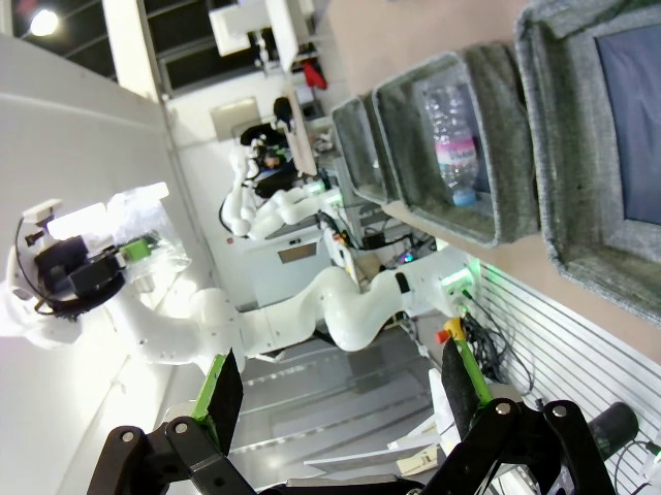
When you look at this photo, can you tell me which of the two, the spot at pixel (494, 110) or the spot at pixel (156, 39), is positioned farther away from the camera that took it?
A. the spot at pixel (156, 39)
B. the spot at pixel (494, 110)

A

Identify the one closer to the camera: the spot at pixel (301, 130) or the spot at pixel (520, 456).
A. the spot at pixel (301, 130)
B. the spot at pixel (520, 456)

B

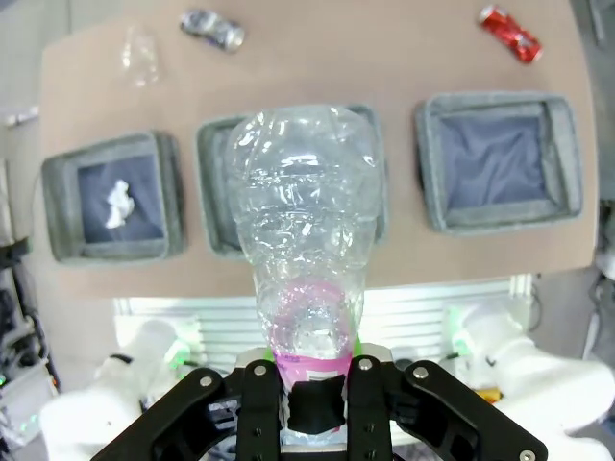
Identify the one closer to the camera: the spot at pixel (337, 287) or the spot at pixel (444, 109).
A. the spot at pixel (337, 287)
B. the spot at pixel (444, 109)

A

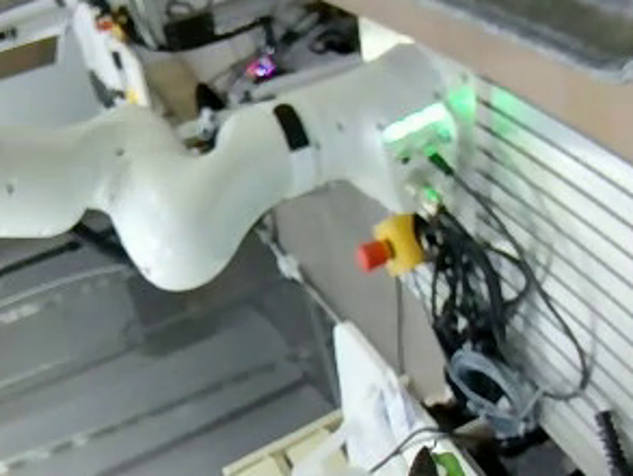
Identify the one closer to the camera: the spot at pixel (487, 22) or the spot at pixel (426, 96).
A. the spot at pixel (426, 96)
B. the spot at pixel (487, 22)

B

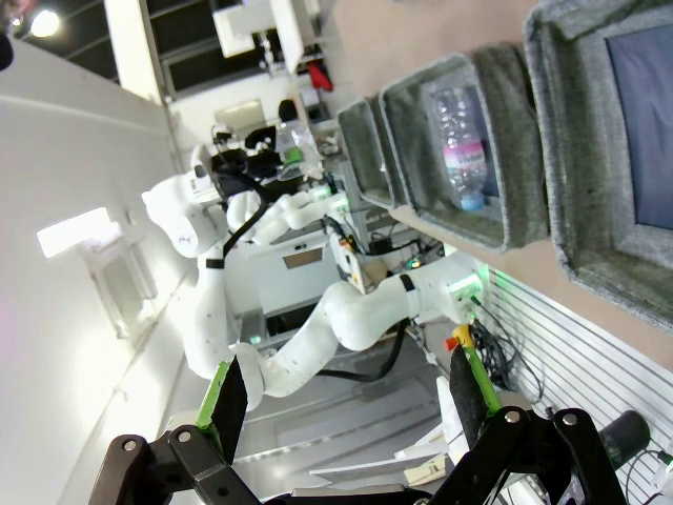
Identify the one closer to the camera: the spot at pixel (161, 103) or the spot at pixel (403, 422).
A. the spot at pixel (403, 422)
B. the spot at pixel (161, 103)

A

